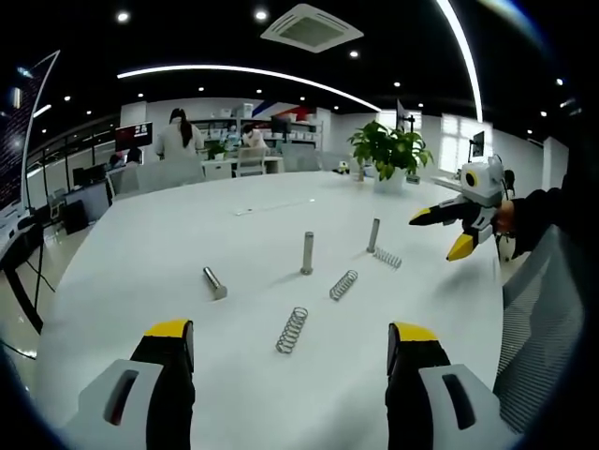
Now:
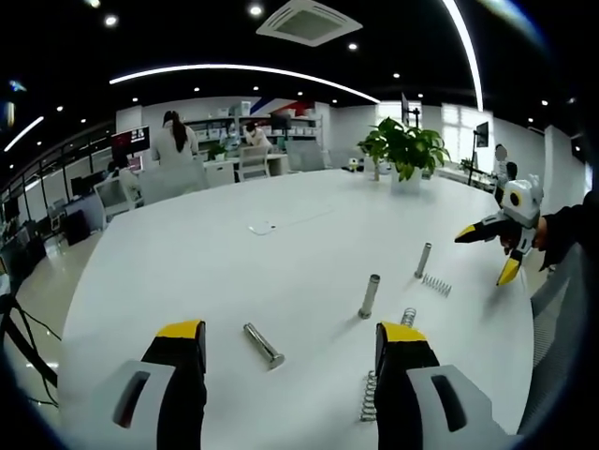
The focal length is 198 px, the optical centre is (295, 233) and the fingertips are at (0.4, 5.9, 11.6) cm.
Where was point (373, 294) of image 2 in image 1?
[311, 251]
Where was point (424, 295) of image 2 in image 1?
[373, 265]
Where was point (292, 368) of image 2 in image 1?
[233, 301]
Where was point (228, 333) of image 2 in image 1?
[192, 277]
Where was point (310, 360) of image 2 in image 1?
[249, 297]
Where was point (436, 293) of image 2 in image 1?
[386, 265]
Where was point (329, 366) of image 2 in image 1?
[264, 303]
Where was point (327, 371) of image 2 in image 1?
[261, 307]
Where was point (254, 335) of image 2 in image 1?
[209, 275]
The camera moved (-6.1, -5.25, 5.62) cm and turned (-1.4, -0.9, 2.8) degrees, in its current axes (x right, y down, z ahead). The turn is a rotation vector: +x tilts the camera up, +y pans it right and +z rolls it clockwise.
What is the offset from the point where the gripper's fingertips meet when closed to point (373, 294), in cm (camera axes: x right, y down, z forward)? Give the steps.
In image 1: (311, 251)
Lens distortion: too large to triangulate
Estimated depth ≈ 19.8 cm
Right of the camera ≈ 8.6 cm
Down from the camera ≈ 6.7 cm
From the fingertips = (right, down, depth) - fingertips = (8.6, 6.7, 19.8) - (0.4, 5.9, 11.6) = (8.2, 0.8, 8.2) cm
If I closed now, would that point be between the fingertips? no
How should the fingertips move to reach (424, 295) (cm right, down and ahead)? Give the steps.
In image 1: (373, 265)
Lens distortion: too large to triangulate
Estimated depth ≈ 23.2 cm
Right of the camera ≈ 18.6 cm
Down from the camera ≈ 9.0 cm
From the fingertips = (right, down, depth) - fingertips = (18.6, 9.0, 23.2) - (0.4, 5.9, 11.6) = (18.2, 3.1, 11.6) cm
If I closed now, would that point be between the fingertips? no
